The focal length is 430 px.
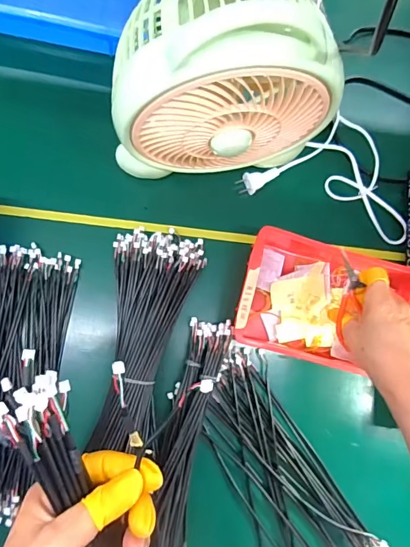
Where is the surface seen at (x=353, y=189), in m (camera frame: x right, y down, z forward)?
(0.188, -0.107, 0.544)

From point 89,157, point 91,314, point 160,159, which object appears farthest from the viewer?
point 89,157

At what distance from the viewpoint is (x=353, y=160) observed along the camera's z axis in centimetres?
53.3

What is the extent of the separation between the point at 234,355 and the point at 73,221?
0.806ft

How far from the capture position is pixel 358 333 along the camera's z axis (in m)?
0.422

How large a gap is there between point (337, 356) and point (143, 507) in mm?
334

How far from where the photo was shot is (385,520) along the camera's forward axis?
51.3cm

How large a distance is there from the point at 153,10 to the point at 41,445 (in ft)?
1.049

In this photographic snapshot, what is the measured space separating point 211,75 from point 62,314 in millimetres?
309

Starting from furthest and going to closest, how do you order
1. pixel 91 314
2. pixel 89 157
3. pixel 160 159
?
pixel 89 157 → pixel 91 314 → pixel 160 159

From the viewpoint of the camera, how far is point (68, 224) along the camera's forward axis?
1.617 feet

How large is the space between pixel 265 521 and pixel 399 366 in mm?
254

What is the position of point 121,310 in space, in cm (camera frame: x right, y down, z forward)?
(-9.5, 4.2, 48.4)

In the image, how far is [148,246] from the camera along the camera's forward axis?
1.581ft

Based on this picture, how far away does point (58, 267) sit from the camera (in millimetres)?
493

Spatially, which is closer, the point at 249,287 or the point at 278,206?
the point at 249,287

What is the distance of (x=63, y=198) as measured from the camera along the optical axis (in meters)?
0.664

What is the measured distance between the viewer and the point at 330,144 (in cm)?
53.1

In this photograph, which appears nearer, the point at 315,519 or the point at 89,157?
the point at 315,519

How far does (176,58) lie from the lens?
304 mm

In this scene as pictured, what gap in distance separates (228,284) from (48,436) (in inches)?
12.76

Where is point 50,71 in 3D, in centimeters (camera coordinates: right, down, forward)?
(-22.0, -28.8, 60.2)
